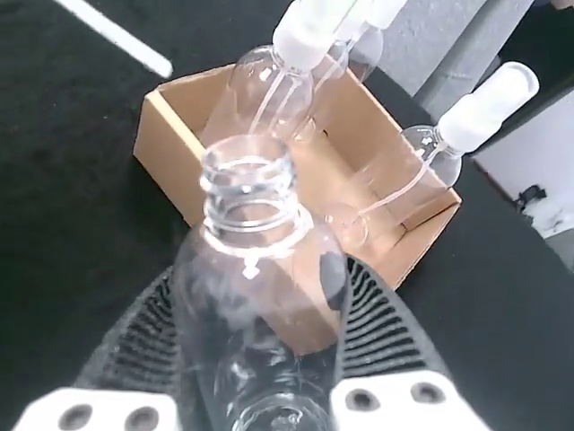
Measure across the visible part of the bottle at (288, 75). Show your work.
Real size: about 3.6 cm
Opposite edges: (246, 54), (313, 88)
Size in pixels = sqrt((313 - 246)^2 + (88 - 54)^2) = 75 px
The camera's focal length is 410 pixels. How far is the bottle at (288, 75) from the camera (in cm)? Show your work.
Distance = focal length * real size / size in pixels = 410 * 3.6 / 75 = 19.7 cm
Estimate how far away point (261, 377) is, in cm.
10.6
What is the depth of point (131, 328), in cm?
9.6
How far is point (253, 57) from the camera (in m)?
0.192
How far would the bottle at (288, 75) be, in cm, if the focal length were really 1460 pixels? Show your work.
Distance = focal length * real size / size in pixels = 1460 * 3.6 / 75 = 70.1 cm
